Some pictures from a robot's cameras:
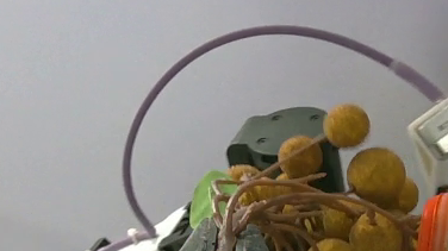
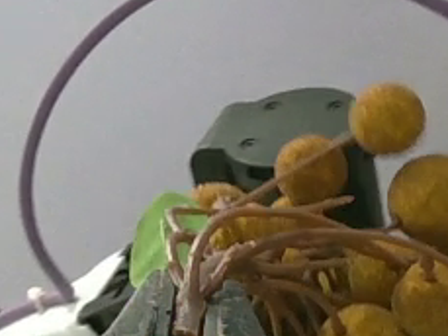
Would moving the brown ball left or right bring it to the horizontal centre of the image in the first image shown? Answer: Left.
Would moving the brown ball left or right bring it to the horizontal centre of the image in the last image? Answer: Left.
